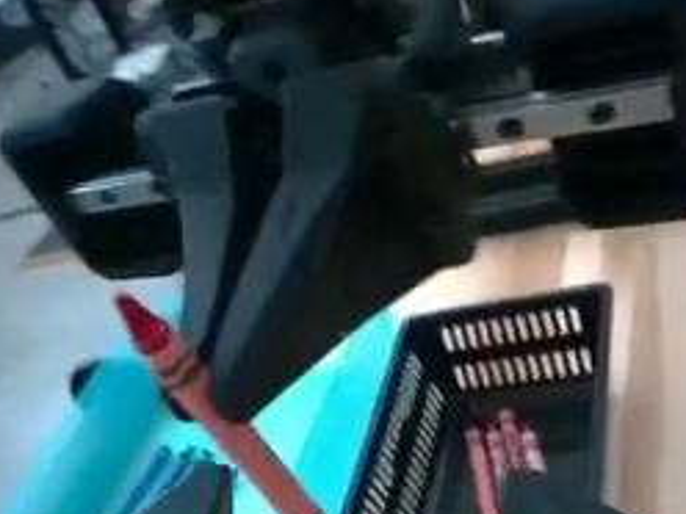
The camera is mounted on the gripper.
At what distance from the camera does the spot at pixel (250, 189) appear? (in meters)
0.214 m

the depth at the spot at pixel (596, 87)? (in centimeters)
19.6 cm

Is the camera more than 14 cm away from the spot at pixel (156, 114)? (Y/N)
Y

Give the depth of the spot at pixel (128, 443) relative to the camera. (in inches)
22.3 in

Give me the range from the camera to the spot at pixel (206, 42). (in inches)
9.1 in

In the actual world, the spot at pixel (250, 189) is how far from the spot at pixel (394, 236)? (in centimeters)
3.6 cm

